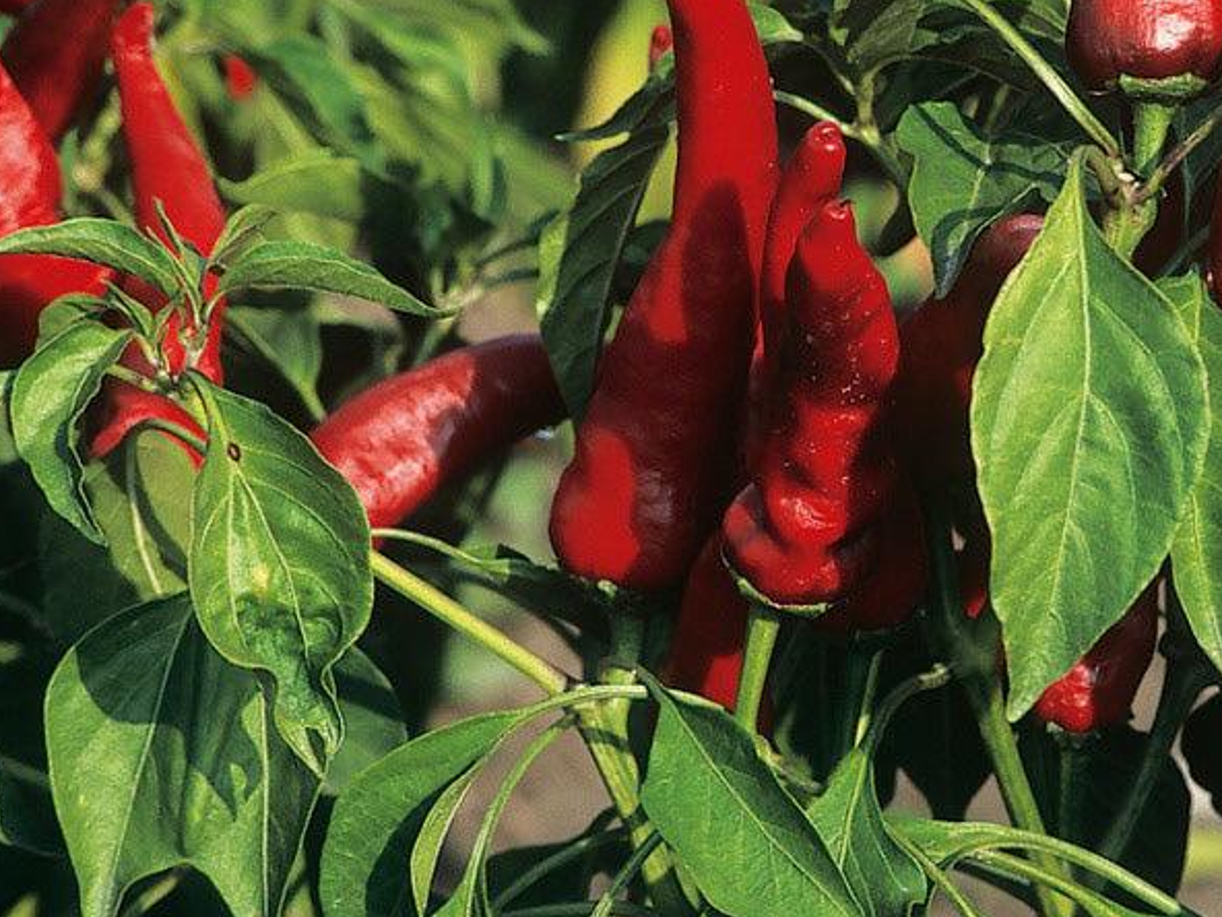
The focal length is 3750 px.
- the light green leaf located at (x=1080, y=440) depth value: 57.3 cm
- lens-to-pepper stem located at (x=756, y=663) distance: 64.1 cm
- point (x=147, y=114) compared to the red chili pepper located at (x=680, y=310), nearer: the red chili pepper located at (x=680, y=310)
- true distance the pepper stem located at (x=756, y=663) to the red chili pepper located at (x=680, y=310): 6.3 cm
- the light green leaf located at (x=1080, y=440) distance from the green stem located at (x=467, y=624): 13.1 cm
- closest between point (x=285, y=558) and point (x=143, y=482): point (x=285, y=558)
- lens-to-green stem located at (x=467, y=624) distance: 65.3 cm
